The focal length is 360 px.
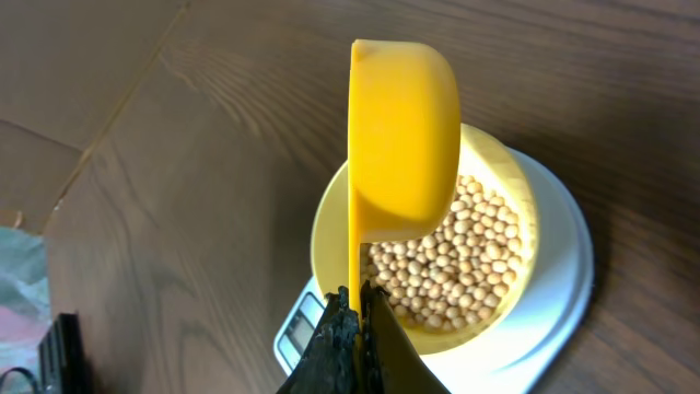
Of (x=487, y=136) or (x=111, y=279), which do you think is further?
(x=111, y=279)

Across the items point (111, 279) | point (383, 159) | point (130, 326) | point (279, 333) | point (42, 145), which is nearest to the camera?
point (383, 159)

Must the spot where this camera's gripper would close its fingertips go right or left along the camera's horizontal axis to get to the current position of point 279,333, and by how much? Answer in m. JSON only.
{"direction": "left", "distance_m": 0.054}

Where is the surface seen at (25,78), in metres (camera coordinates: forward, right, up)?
(0.652, -0.595, 0.217)

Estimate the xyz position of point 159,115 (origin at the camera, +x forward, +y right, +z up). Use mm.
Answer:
(625, -332, 141)

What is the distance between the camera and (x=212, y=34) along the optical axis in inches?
24.41

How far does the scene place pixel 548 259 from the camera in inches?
6.96

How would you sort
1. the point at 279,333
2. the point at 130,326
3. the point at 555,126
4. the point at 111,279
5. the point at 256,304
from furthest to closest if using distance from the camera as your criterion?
the point at 111,279
the point at 130,326
the point at 256,304
the point at 279,333
the point at 555,126

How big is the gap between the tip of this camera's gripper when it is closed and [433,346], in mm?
84

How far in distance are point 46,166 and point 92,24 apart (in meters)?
0.309

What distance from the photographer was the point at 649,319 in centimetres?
17.7

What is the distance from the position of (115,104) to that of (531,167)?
0.833 metres

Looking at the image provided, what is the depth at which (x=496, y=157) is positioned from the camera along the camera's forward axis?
0.540 feet

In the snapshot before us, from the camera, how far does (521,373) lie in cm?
17.9

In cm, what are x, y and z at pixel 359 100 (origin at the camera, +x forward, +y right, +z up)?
(9.4, 0.3, 2.5)

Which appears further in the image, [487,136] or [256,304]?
[256,304]

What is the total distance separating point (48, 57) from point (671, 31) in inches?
34.95

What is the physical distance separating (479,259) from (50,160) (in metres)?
0.884

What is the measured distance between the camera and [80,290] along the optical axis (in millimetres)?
556

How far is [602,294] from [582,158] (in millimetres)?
83

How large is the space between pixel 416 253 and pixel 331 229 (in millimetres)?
51

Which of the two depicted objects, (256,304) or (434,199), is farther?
(256,304)

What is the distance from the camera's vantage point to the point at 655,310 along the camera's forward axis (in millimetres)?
176

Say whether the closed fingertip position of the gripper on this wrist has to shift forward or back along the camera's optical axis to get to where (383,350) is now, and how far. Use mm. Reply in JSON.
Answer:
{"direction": "back", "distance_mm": 30}

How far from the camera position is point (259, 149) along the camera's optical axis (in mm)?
416

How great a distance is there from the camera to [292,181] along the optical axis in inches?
14.32

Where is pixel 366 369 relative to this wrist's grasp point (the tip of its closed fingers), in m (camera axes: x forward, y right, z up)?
(-0.022, 0.004, -0.001)
